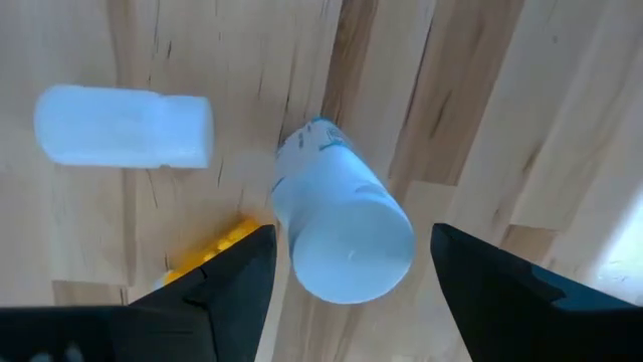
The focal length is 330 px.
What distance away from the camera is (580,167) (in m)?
0.20

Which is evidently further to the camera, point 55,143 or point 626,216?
point 626,216

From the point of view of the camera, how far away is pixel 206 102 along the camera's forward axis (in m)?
0.16

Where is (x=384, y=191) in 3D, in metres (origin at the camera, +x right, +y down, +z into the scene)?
(0.018, 0.003, 0.104)

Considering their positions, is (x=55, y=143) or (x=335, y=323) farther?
(x=335, y=323)

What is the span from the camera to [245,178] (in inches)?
6.99

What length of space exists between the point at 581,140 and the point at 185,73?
9.03 inches

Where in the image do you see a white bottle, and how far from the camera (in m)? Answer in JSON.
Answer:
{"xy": [342, 236], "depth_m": 0.094}

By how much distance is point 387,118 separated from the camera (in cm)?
17.6

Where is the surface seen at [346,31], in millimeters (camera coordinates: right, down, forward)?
(9, -73, 157)

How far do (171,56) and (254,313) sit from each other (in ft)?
0.42

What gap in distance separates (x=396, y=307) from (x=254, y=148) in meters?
0.15

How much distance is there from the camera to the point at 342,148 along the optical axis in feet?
0.44

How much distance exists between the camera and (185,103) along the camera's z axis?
0.493 ft

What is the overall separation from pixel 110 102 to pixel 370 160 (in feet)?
0.42

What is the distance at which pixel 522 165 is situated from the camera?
7.81 inches

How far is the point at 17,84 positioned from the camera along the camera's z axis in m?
0.15

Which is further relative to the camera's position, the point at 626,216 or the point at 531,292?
the point at 626,216
